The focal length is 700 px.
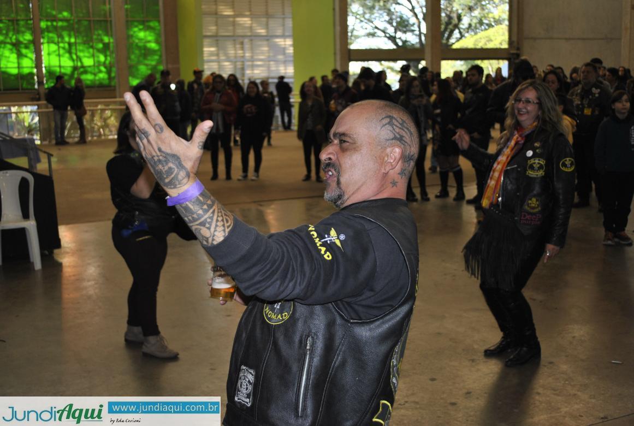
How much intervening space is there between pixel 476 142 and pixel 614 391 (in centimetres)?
518

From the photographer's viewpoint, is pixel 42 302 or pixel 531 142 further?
pixel 42 302

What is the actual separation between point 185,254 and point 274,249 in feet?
19.3

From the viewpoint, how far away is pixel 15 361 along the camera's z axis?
4.61 metres

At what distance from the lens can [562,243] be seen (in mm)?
4270

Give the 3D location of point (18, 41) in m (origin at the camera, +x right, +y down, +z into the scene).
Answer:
(-9.45, -5.41, 22.11)

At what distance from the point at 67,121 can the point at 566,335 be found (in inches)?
663

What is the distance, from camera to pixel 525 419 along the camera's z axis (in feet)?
12.3

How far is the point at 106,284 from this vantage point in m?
6.25

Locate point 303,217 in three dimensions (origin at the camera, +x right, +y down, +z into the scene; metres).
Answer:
(-0.17, 0.05, 8.77)

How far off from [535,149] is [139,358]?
2.89 meters

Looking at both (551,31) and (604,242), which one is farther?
(551,31)

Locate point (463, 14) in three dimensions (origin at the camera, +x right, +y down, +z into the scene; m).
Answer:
(5.31, -7.17, 25.27)

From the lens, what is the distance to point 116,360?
4.62 meters

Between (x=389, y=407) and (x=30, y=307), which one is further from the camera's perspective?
(x=30, y=307)

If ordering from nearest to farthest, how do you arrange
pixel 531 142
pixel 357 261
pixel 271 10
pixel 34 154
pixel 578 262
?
pixel 357 261
pixel 531 142
pixel 578 262
pixel 34 154
pixel 271 10

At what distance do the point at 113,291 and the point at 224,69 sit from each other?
1940cm

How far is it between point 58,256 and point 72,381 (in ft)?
10.7

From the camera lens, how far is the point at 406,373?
432 cm

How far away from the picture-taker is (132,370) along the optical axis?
4477 mm

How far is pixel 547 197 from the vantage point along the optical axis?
13.9ft

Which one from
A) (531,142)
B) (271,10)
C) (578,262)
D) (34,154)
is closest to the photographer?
(531,142)

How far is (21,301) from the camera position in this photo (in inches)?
231
